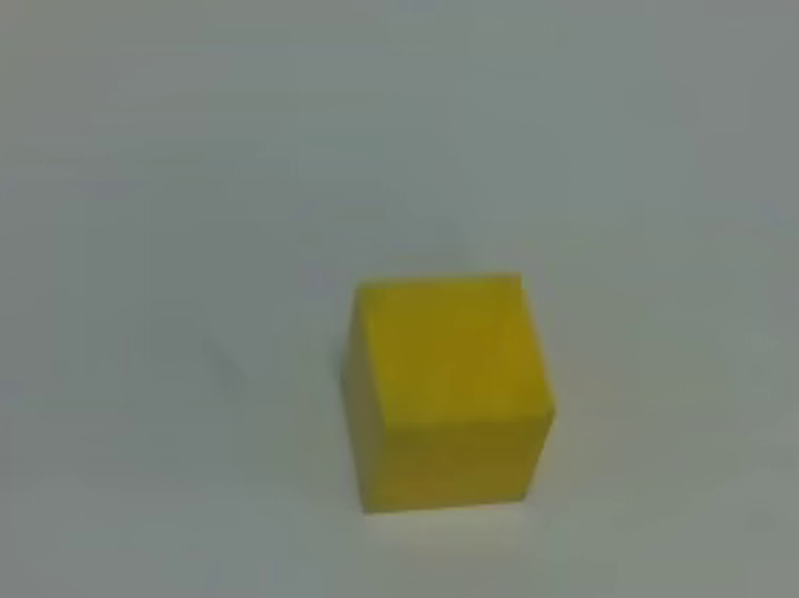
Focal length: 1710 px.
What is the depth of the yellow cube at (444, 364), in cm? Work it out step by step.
True span ~ 5.2 cm
Endpoints: (437, 280), (458, 505)
Apparent span = sqrt((458 - 437)**2 + (505 - 280)**2) = 226 px
Distance from the camera = focal length * true span / apparent span = 1710 * 5.2 / 226 = 39.3 cm
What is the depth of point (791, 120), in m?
0.496
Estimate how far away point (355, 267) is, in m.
0.441
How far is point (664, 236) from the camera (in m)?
0.462
